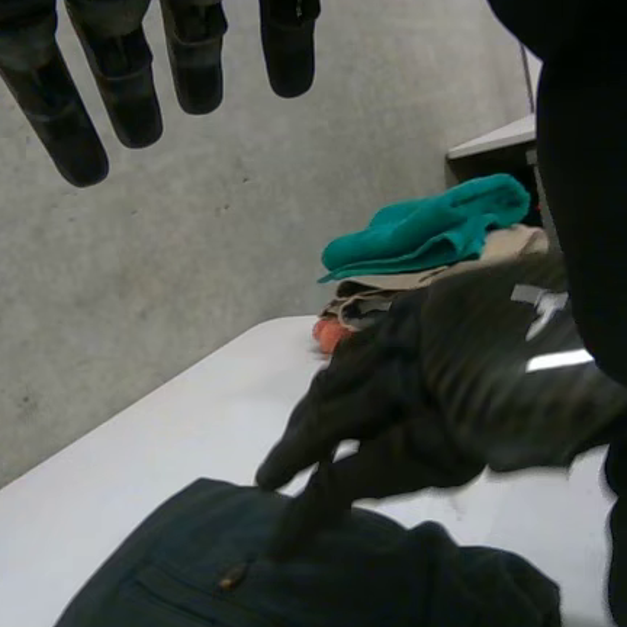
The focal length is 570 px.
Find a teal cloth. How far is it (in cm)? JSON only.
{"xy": [436, 231], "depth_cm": 61.6}
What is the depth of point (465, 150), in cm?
175.2
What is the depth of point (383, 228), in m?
0.671
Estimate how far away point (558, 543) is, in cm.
33.7
